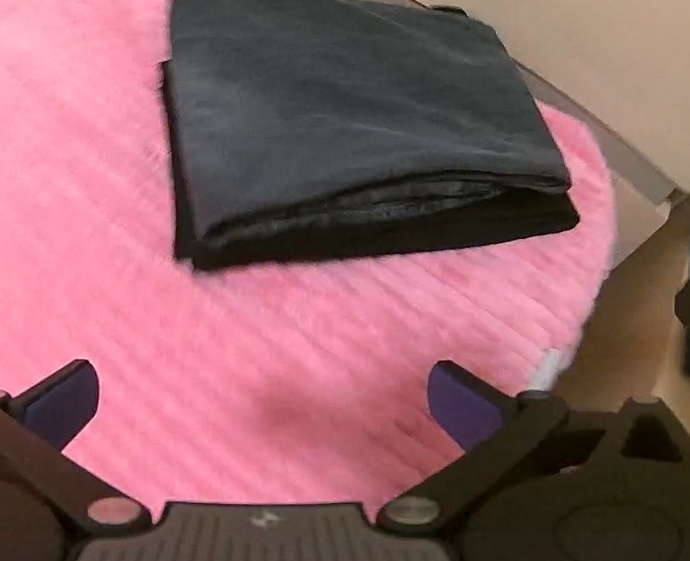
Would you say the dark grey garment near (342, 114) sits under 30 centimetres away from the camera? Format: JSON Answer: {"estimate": false}
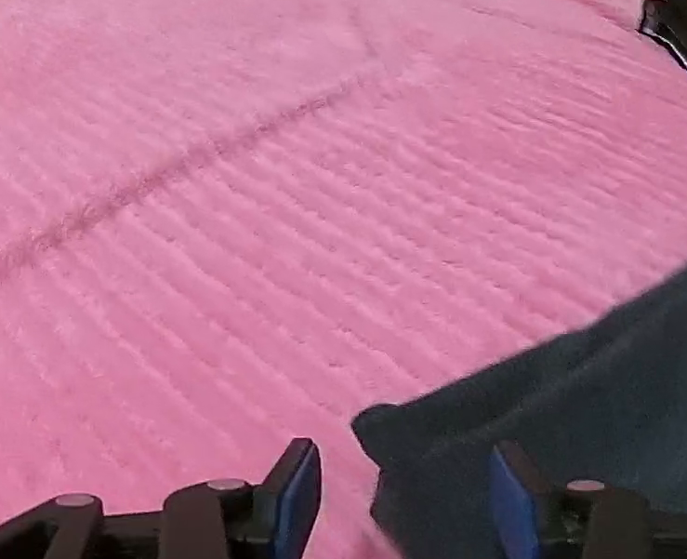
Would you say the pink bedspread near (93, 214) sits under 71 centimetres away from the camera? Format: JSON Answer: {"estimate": true}
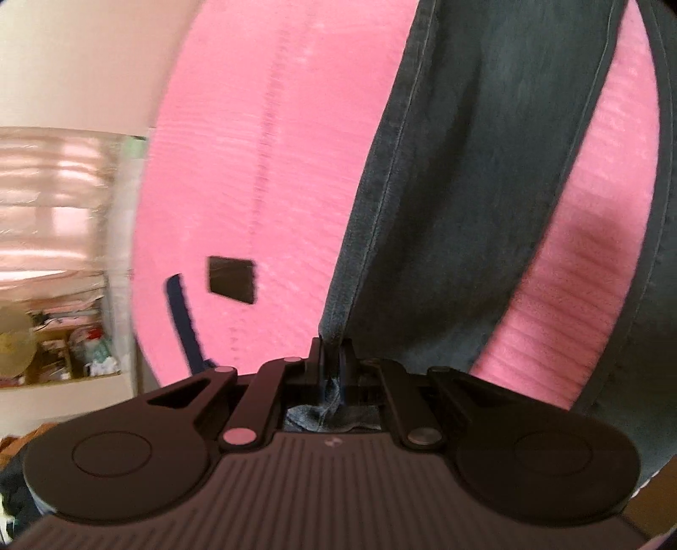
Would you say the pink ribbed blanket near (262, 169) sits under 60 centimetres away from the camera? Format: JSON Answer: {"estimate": true}
